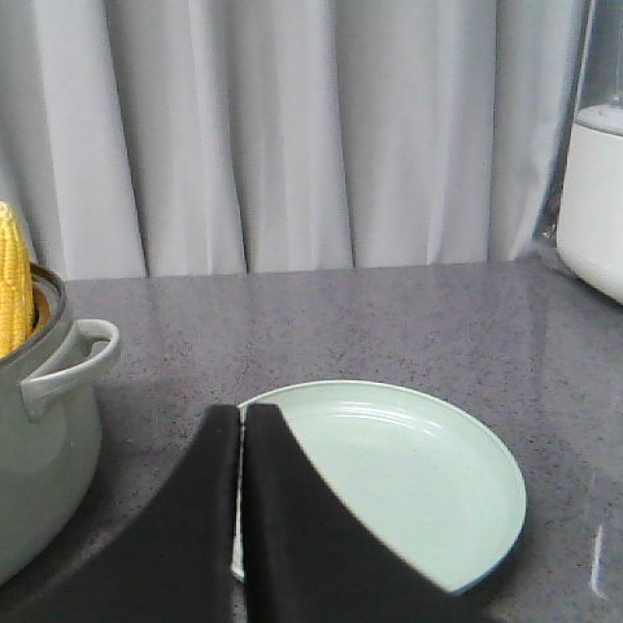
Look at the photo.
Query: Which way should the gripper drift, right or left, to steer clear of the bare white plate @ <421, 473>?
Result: left
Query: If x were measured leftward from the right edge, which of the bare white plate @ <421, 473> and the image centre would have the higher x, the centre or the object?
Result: the centre
